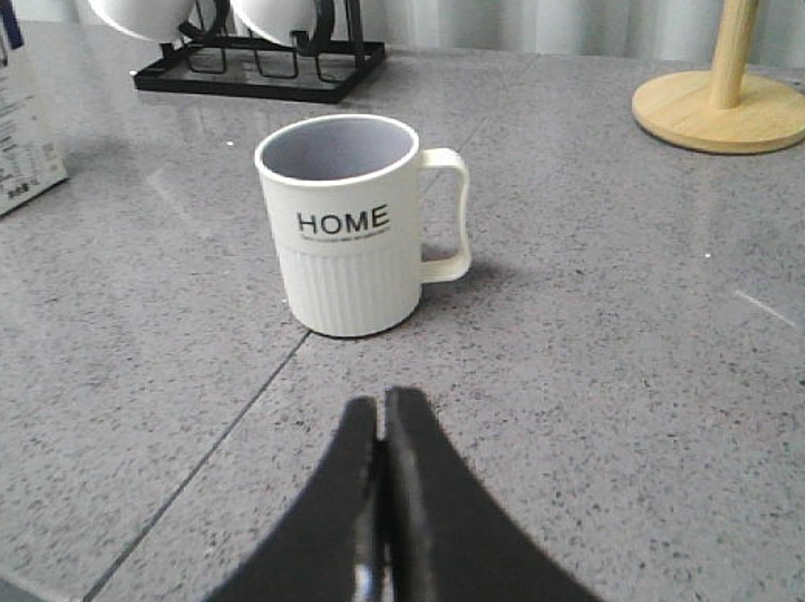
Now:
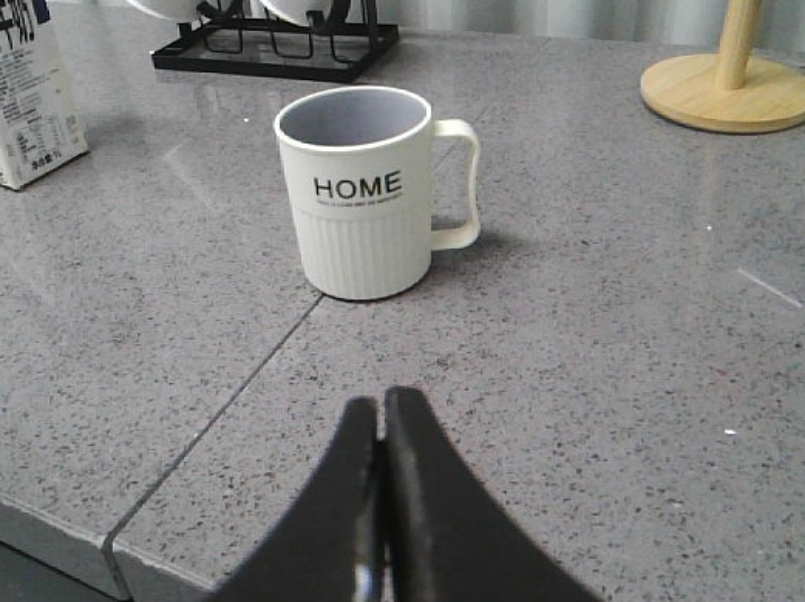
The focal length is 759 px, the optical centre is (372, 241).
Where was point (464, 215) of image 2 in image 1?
[455, 244]
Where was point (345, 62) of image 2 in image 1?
[331, 82]
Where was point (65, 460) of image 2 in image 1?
[39, 516]
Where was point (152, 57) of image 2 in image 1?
[133, 78]
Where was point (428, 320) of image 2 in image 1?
[419, 358]
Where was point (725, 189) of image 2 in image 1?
[722, 212]
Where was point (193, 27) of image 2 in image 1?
[175, 46]
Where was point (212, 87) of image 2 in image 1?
[196, 108]
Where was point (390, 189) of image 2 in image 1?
[376, 223]
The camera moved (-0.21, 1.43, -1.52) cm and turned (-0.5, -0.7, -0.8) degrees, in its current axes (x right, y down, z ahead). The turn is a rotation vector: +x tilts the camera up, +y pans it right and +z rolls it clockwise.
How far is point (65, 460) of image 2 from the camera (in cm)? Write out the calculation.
Match in image 1: (39, 516)
Lens distortion: small
With the camera's turn undone = (39, 516) rotated by (0.5, 0.7, 0.8) degrees = (47, 503)
Parallax in y = 503 - 460 = 43 px
Pixels from centre = 503 - 241 = 262 px
Depth = (focal length · move down - pixels from centre · move ahead) / parallax = (759 · 1.43 - 262 · (-1.52)) / 43 = (1085.37 - (-398.24)) / 43 = 1483.61 / 43 = 34.5 cm
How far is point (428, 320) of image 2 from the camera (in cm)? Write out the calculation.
Match in image 1: (419, 358)
Lens distortion: small
With the camera's turn undone = (419, 358) rotated by (0.5, 0.7, 0.8) degrees = (427, 352)
Parallax in y = 352 - 320 = 32 px
Pixels from centre = 352 - 241 = 111 px
Depth = (focal length · move down - pixels from centre · move ahead) / parallax = (759 · 1.43 - 111 · (-1.52)) / 32 = (1085.37 - (-168.72)) / 32 = 1254.09 / 32 = 39.2 cm
